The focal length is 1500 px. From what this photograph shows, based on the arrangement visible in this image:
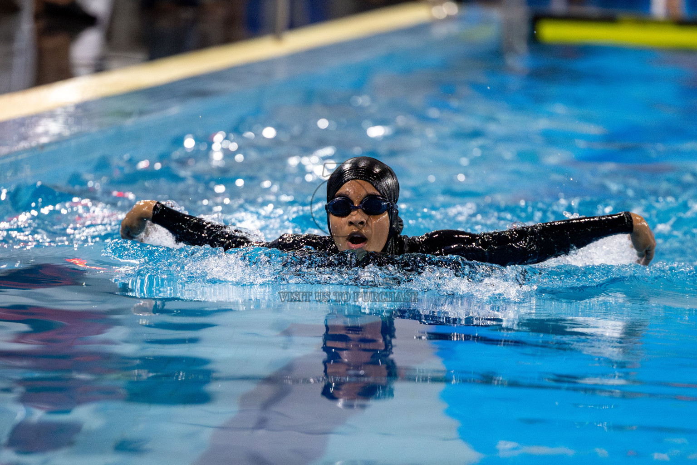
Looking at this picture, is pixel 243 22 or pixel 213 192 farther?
pixel 243 22

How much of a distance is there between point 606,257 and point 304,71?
1019 centimetres

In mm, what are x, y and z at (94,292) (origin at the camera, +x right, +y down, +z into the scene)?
(-1063, 249, 6266)

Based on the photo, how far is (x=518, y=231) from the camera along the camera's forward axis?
23.6ft

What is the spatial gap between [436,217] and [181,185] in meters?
2.05

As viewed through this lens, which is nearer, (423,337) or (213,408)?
(213,408)

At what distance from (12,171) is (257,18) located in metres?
17.1

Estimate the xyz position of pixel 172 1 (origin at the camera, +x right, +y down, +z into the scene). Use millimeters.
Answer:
(-2920, -3831, 24891)

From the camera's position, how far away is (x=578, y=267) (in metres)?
7.38

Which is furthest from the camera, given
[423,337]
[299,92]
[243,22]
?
[243,22]

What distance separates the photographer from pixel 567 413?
4.53 meters

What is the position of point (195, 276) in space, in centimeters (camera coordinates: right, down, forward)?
(-68, 20, 671)

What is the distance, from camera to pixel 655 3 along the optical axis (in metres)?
26.2

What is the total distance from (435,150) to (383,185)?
23.9ft

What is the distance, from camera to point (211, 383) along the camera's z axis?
15.7 ft

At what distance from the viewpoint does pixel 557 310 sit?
6.22 meters

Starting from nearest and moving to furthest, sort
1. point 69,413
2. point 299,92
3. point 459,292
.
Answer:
point 69,413 → point 459,292 → point 299,92

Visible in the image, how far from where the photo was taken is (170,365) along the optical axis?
197 inches

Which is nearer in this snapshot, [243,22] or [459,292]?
[459,292]

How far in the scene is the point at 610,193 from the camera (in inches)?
442

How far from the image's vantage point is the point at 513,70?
70.0ft

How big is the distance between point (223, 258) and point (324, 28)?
17.7m

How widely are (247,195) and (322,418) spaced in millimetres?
6542
